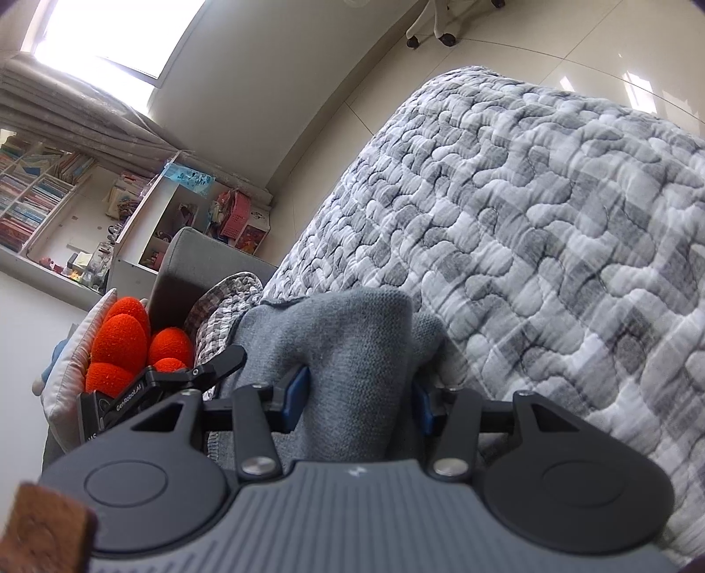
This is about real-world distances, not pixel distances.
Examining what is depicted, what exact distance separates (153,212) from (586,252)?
156.2 cm

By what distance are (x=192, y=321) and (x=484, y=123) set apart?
0.701 meters

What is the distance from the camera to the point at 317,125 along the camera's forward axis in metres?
1.785

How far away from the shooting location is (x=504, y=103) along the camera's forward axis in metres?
0.167

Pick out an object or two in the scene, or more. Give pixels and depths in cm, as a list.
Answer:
- bedspread (550, 212): 12.3 cm
- grey chair (194, 269): 64.6 cm

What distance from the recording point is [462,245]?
15.9 cm

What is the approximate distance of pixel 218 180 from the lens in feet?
5.861

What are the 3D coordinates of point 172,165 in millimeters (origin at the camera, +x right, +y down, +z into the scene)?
(-974, -678, 1459)

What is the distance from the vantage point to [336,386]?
0.115 meters

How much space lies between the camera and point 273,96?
1.623 meters

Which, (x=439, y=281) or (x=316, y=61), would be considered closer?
(x=439, y=281)

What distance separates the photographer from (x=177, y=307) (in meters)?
0.662

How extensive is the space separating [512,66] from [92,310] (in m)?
1.299

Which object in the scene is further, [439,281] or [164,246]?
[164,246]

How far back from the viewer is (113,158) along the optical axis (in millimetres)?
1468

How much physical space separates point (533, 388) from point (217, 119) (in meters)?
2.064

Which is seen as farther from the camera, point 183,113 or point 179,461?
point 183,113

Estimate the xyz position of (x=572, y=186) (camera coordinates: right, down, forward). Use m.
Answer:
(0.098, -0.048, 0.118)
